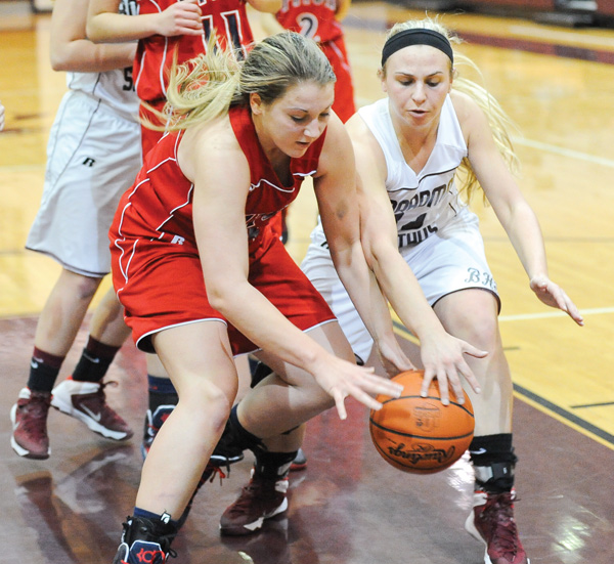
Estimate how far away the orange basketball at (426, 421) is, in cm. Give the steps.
Opposite edges: (369, 422), (474, 422)
True size ≈ 25.9 cm
Size in pixels = 474 − 369 = 105 px
Focal length ≈ 2070 px
Distance = focal length × true size / size in pixels = 2070 × 25.9 / 105 = 510.6 cm
